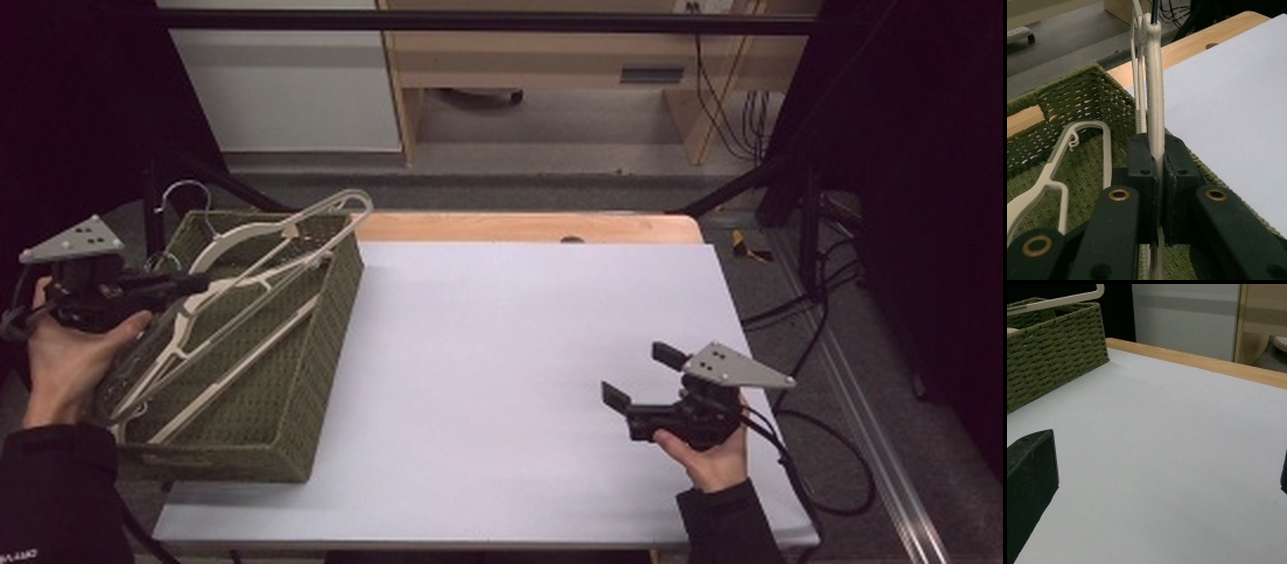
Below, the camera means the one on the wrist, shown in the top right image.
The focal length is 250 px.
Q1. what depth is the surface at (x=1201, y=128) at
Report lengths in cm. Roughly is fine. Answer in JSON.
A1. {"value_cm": 43}

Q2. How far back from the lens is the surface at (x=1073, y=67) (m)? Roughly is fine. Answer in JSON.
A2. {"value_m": 1.55}

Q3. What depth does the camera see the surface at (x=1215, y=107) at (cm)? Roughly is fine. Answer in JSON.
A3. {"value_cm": 46}

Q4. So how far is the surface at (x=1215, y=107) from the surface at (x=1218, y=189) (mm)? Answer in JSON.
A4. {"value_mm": 407}

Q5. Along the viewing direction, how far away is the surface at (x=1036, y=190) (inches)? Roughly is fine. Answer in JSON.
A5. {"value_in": 10}

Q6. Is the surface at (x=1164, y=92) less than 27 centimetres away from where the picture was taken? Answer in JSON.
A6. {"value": false}

